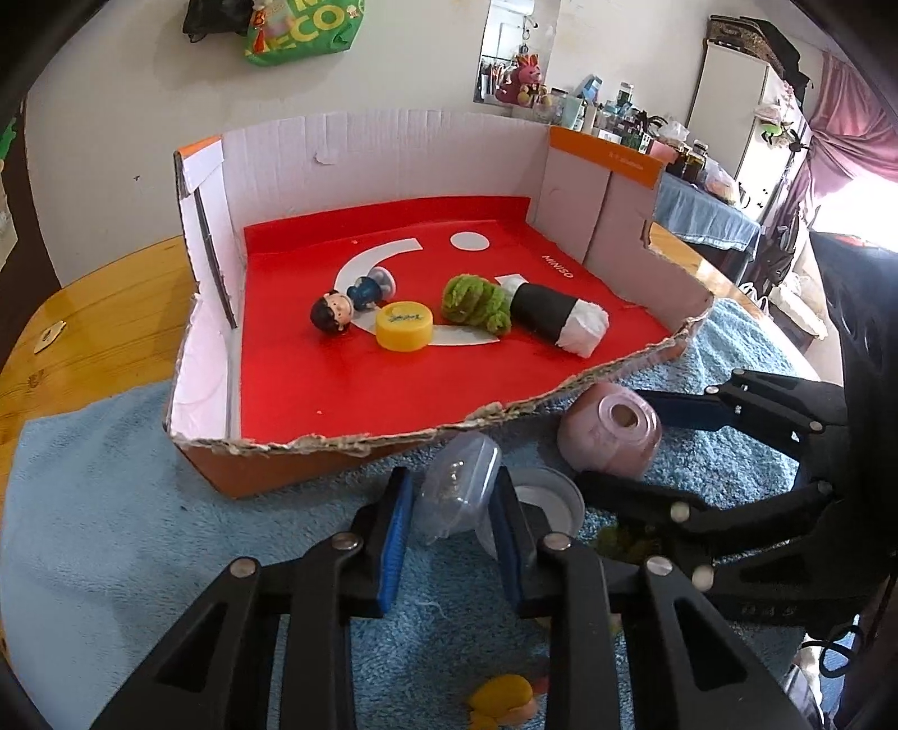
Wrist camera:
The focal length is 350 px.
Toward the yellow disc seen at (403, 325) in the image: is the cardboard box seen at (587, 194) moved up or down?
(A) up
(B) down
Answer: B
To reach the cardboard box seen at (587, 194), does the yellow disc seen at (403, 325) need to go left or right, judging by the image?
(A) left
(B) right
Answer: B
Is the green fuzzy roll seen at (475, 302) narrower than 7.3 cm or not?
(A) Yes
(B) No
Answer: A
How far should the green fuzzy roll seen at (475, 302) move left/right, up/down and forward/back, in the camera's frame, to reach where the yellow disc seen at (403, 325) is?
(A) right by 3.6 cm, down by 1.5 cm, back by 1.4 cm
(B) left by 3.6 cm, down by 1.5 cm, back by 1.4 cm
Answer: B
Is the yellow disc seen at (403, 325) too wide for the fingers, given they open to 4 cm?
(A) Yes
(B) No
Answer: B
